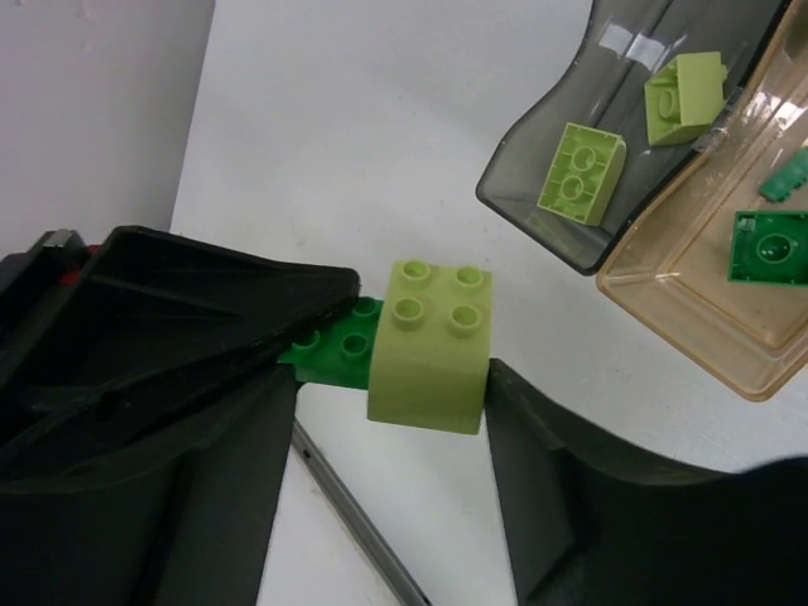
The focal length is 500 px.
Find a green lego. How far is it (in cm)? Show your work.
Position in the image: (433, 337)
Endpoints: (421, 427), (443, 267)
Span in the image = √((443 − 421)² + (427 − 267)²) = 162 px
Physical span ≈ 4.9 cm
Distance = focal length × physical span ÷ span in the image = 500 × 4.9 ÷ 162 = 15.1 cm
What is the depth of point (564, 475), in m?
0.070
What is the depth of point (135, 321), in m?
0.156
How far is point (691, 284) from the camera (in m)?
0.255
